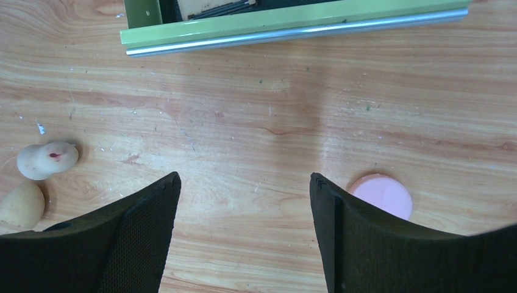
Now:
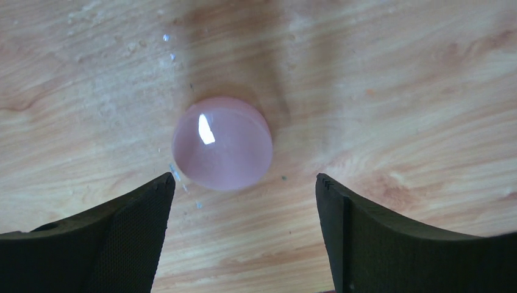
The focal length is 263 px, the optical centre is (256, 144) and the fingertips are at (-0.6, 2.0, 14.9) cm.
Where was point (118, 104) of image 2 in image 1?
[330, 155]
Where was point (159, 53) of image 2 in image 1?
[371, 142]
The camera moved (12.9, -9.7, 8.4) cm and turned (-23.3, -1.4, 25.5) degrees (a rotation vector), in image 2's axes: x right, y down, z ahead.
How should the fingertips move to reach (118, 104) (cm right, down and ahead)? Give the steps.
In image 1: (330, 155)
Lens distortion: small
Corrected for the turn = (330, 155) rotated by (23.3, 1.4, -25.5) degrees = (316, 7)
Shift in x = 316 - 118 = 198 px
Pixels from centre = 316 - 256 = 60 px
Depth = (focal length * move right - pixels from centre * move ahead) / shift = (263 * 12.9 - 60 * 8.4) / 198 = (3392.7 - 504) / 198 = 2888.7 / 198 = 14.6 cm
Right of the camera = (x - centre x) * depth / focal length = (118 - 256) * 14.6 / 263 = -7.7 cm
Down from the camera = (y - centre y) * depth / focal length = (104 - 144) * 14.6 / 263 = -2.2 cm
Offset = (right, down, depth) - fingertips = (-7.7, -2.2, 14.6) - (-0.6, 2.0, 14.9) = (-7.1, -4.2, -0.3) cm
Would closing now pinch that exact spot? no
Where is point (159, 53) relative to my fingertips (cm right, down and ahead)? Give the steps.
In image 1: (371, 142)
Lens distortion: small
Corrected for the turn = (371, 142) rotated by (23.3, 1.4, -25.5) degrees = (355, -30)
Shift in x = 355 - 159 = 196 px
Pixels from centre = 355 - 256 = 99 px
Depth = (focal length * move right - pixels from centre * move ahead) / shift = (263 * 12.9 - 99 * 8.4) / 196 = (3392.7 - 831.6) / 196 = 2561.1 / 196 = 13.1 cm
Right of the camera = (x - centre x) * depth / focal length = (159 - 256) * 13.1 / 263 = -4.8 cm
Down from the camera = (y - centre y) * depth / focal length = (53 - 144) * 13.1 / 263 = -4.5 cm
Offset = (right, down, depth) - fingertips = (-4.8, -4.5, 13.1) - (-0.6, 2.0, 14.9) = (-4.2, -6.5, -1.8) cm
Would closing now pinch that exact spot? no
